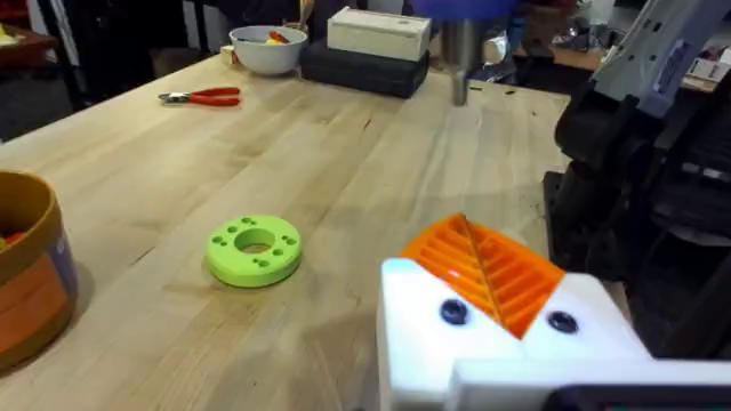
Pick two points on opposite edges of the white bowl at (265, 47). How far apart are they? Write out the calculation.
True span ≈ 12.7 cm
Edge pixels: (234, 50), (300, 50)
Span in pixels = 300 − 234 = 66 px
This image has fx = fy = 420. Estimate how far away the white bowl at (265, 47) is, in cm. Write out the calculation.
Distance from the camera = focal length × true span / span in pixels = 420 × 12.7 / 66 = 80.8 cm
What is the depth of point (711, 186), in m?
1.15
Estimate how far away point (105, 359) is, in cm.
30.8
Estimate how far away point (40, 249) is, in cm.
27.9
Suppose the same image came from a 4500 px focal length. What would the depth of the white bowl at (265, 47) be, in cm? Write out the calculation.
Distance from the camera = focal length × true span / span in pixels = 4500 × 12.7 / 66 = 865.9 cm
